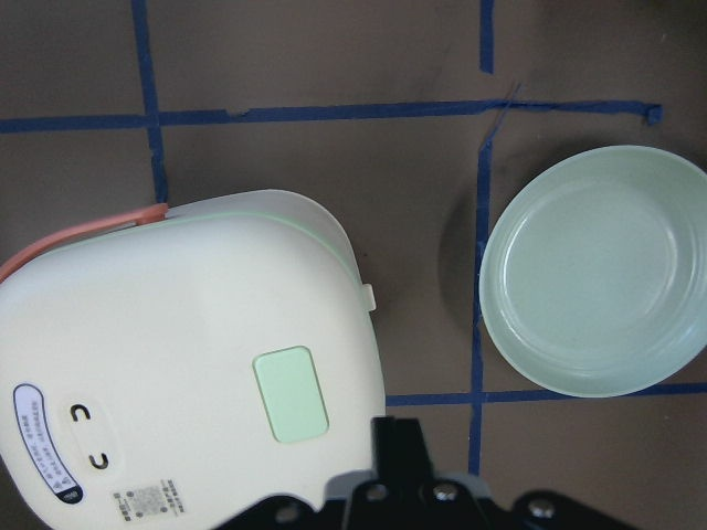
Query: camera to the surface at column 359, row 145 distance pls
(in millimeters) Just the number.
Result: 381
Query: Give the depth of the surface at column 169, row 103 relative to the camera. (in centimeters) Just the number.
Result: 37.0
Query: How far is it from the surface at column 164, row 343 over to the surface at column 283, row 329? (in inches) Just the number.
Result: 2.0
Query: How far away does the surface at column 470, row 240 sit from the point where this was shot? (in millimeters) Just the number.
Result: 402
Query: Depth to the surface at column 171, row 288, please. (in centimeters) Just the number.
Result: 21.7
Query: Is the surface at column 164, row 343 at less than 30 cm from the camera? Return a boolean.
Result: True
